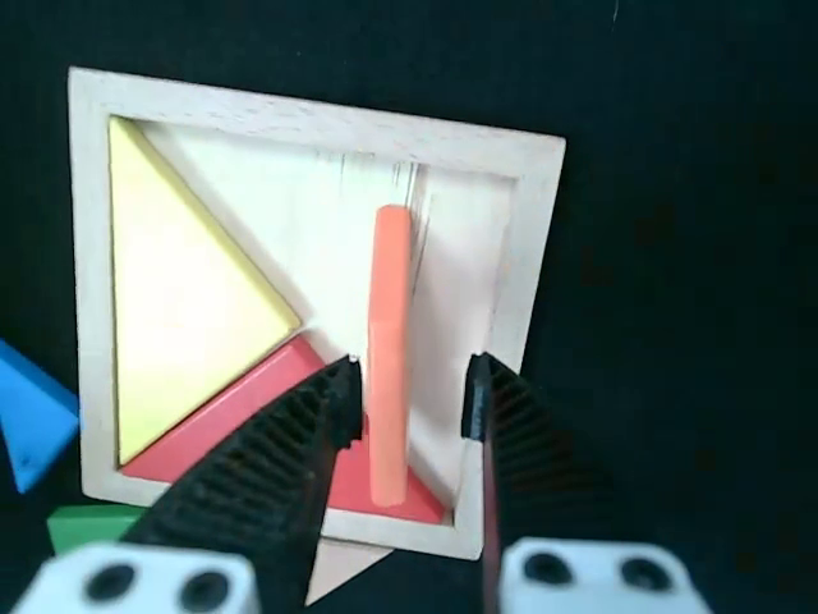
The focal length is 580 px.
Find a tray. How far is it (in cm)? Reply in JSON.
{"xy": [320, 120], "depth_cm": 14.3}
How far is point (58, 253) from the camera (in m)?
0.163
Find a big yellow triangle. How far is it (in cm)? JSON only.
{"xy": [179, 307], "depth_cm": 15.9}
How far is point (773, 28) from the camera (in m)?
0.132
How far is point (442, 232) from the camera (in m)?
0.151
